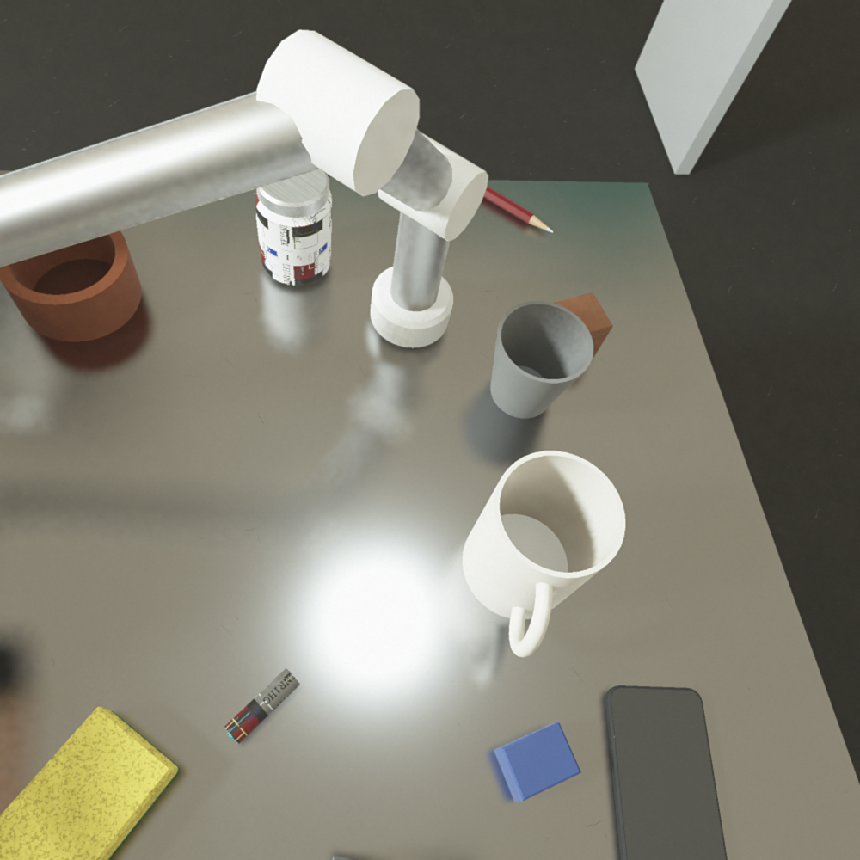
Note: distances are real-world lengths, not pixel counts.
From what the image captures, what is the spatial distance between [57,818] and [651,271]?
630 millimetres

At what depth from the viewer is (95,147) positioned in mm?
332

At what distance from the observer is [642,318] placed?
650 mm

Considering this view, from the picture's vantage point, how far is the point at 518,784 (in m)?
0.43

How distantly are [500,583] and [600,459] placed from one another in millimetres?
169

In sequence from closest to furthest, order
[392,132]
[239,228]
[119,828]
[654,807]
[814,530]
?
[392,132] → [119,828] → [654,807] → [239,228] → [814,530]

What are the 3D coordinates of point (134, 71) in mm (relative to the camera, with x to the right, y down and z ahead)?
(-684, -830, 1626)

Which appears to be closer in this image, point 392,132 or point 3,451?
point 392,132

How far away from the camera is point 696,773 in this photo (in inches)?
18.27

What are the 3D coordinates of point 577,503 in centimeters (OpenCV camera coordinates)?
(10.1, 5.1, 48.3)

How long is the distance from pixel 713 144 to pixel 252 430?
1.68 meters

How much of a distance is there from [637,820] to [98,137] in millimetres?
1627

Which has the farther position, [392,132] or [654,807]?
[654,807]

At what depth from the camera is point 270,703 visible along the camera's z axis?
1.456ft

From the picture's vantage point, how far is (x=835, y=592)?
125.7cm

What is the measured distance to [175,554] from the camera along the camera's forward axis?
1.614ft

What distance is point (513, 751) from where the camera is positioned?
0.44 m
